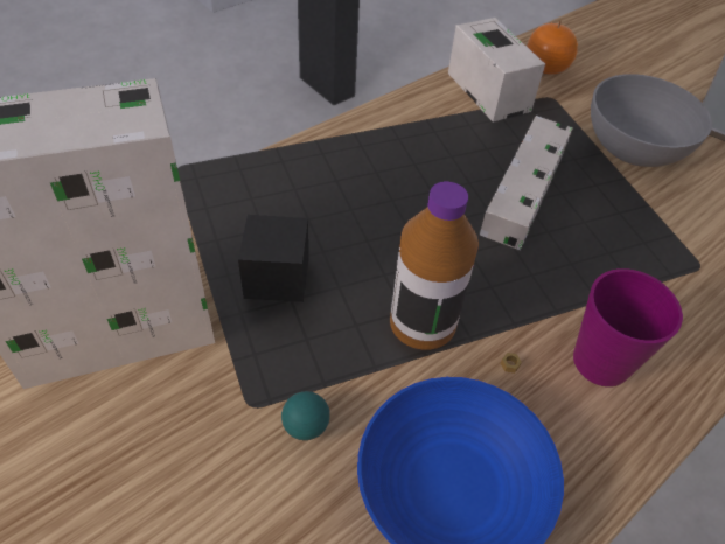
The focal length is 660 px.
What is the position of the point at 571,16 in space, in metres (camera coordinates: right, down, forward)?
(0.332, -0.405, 1.038)

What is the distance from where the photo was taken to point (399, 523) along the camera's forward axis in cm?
50.3

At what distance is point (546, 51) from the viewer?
2.907 feet

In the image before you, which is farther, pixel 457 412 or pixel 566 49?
pixel 566 49

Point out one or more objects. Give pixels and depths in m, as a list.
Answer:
- bowl (459, 471): 0.543 m
- box (495, 69): 0.809 m
- cup (631, 315): 0.605 m

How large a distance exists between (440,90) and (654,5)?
0.471m

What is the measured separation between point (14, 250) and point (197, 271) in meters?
0.127

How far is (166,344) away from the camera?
59.5 cm

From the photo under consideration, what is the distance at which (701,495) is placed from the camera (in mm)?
1324

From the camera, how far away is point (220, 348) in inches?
24.16

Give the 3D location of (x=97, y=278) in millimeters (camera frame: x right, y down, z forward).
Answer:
(-196, 5, 508)

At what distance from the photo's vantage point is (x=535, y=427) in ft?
1.754

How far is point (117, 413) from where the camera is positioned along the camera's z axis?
1.864 feet

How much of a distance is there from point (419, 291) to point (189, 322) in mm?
200

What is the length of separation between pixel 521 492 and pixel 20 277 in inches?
16.06

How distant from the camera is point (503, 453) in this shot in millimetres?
548
